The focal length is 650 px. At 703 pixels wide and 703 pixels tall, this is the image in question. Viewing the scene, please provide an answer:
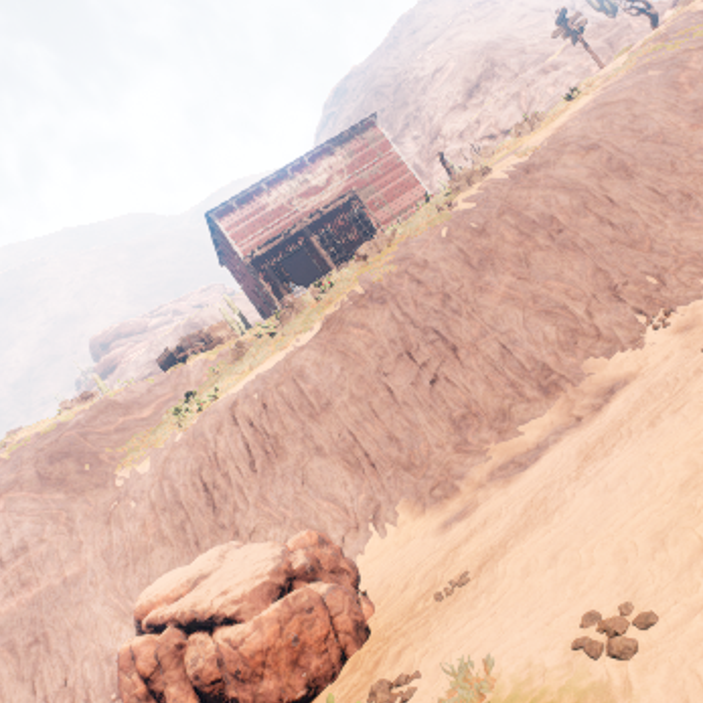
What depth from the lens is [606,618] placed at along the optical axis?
15.5 ft

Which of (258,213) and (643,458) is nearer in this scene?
(643,458)

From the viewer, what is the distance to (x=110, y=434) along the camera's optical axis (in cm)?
2122

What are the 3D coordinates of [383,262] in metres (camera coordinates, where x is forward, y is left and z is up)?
(16.89, -0.89, 2.37)

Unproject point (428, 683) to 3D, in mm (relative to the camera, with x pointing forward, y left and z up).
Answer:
(5918, -709, -2968)

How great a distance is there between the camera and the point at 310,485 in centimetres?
1374

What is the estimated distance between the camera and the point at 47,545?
54.3 feet

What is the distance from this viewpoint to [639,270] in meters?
13.2

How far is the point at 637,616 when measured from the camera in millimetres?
4447

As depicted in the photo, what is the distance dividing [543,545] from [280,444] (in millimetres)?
8281

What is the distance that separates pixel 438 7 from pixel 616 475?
80483mm

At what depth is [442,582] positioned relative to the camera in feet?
26.7

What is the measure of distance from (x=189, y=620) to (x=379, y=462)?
583 centimetres

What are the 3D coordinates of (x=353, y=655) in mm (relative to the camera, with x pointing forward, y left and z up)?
(7995, -49, -3648)

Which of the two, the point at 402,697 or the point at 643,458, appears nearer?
the point at 402,697

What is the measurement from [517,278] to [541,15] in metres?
61.2

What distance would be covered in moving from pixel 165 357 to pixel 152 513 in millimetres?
12190

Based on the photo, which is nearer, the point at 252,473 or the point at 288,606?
the point at 288,606

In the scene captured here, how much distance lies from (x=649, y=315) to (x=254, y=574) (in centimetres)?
879

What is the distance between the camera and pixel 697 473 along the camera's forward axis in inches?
232

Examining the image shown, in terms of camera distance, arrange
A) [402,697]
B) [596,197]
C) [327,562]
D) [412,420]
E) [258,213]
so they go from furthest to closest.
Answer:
[258,213] → [596,197] → [412,420] → [327,562] → [402,697]

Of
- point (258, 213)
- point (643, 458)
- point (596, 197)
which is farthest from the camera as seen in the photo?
point (258, 213)

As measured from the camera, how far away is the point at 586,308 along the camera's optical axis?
1327cm
